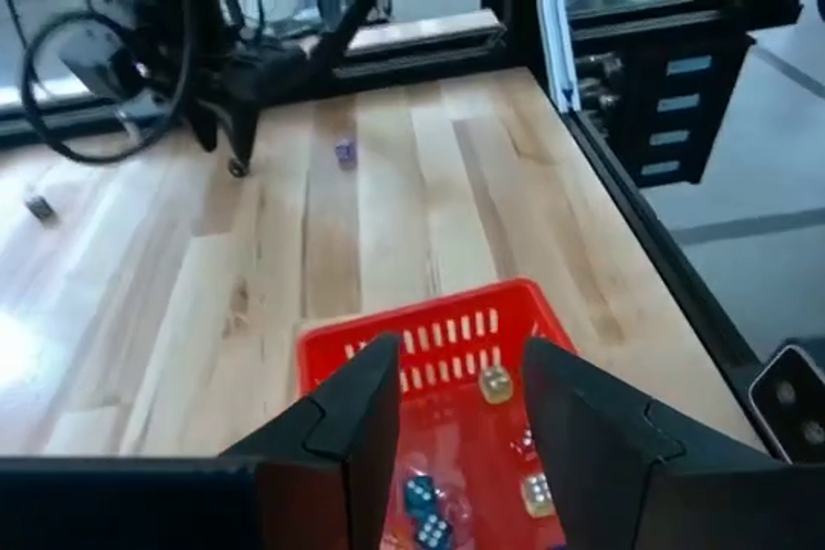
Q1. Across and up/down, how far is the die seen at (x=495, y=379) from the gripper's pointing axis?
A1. 1.2 in right and 3.0 in down

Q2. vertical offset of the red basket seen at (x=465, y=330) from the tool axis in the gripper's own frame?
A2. 2.0 in down

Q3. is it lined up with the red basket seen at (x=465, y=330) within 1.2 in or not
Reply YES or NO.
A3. NO

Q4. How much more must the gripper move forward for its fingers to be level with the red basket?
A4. roughly 4.9 in

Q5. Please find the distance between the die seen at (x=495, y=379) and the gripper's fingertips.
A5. roughly 5.7 in

